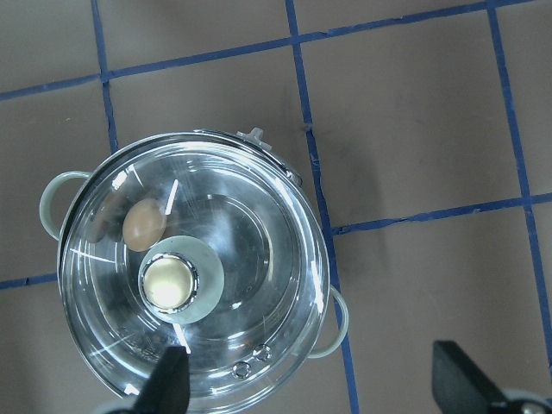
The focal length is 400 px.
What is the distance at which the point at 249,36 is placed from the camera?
487mm

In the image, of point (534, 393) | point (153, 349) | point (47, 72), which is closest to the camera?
point (153, 349)

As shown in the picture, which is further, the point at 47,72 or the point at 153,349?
the point at 47,72

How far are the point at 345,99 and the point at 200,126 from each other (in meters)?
0.179

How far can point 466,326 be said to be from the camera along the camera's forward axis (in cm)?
46.7

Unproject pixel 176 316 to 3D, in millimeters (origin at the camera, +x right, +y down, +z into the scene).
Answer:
(-81, 87, 309)

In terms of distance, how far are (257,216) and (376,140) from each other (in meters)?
0.190

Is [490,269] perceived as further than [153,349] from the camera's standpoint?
Yes

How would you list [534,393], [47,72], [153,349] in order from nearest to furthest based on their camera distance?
[153,349]
[534,393]
[47,72]

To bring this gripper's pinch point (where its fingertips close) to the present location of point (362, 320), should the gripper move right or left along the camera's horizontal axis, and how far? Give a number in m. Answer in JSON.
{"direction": "right", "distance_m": 0.086}

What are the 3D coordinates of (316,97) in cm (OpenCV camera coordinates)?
(4.3, -13.0, 48.2)

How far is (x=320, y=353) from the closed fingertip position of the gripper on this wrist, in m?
0.223

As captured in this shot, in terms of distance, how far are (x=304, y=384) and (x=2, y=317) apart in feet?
1.266

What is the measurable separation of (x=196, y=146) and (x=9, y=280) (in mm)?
338

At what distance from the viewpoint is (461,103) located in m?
0.471

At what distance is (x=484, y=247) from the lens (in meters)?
0.467

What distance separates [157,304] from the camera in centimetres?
29.4

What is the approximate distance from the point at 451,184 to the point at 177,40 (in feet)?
1.231

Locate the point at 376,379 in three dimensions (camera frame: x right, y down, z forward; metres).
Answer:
(0.113, 0.208, 0.471)

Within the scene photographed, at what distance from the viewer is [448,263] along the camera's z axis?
469 mm

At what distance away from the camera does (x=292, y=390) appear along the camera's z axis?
0.476 m

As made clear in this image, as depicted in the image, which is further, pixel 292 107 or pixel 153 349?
pixel 292 107

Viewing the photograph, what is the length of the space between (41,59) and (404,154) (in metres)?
0.467

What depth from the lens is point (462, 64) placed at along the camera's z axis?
47.2cm

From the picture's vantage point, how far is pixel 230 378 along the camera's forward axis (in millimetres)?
348

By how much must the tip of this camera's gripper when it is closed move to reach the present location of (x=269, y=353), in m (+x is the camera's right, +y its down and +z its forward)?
(-0.021, 0.071, 0.191)

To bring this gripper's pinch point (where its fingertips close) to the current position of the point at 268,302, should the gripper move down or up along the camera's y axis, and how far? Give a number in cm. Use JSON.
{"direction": "down", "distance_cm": 3.1}
